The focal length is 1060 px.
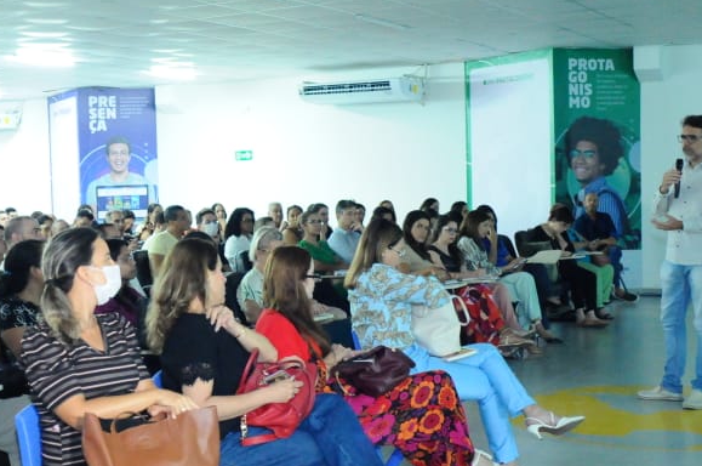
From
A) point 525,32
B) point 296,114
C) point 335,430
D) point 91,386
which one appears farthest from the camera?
point 296,114

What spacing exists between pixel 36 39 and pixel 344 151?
19.6 ft

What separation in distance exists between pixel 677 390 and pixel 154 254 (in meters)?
4.24

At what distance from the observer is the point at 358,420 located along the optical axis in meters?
4.02

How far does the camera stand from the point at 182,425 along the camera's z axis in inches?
123

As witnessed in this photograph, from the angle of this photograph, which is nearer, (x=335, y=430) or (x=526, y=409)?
(x=335, y=430)

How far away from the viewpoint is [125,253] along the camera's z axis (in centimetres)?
632

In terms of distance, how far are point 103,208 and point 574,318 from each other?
9.18 metres

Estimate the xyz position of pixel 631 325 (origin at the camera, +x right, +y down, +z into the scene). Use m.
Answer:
(2.83, 0.94, 11.00)

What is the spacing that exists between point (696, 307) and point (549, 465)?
2020 mm

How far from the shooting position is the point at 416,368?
5262mm

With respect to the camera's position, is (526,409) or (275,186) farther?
(275,186)

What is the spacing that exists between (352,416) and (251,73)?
12426 mm

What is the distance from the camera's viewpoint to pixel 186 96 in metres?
17.5

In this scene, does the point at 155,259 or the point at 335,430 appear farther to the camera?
the point at 155,259

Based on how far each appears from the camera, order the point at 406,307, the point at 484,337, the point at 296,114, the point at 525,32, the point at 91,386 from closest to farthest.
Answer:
1. the point at 91,386
2. the point at 406,307
3. the point at 484,337
4. the point at 525,32
5. the point at 296,114

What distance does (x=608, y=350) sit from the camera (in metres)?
9.39

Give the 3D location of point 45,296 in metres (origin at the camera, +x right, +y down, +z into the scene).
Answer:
(-0.98, 0.20, 3.34)

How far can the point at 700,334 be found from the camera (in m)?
7.09

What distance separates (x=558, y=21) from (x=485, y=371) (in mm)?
7189

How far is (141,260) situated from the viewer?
9.23 m

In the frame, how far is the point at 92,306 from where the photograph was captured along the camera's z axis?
3.45m

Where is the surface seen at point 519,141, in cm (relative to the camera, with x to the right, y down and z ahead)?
(224, -122, 1441)
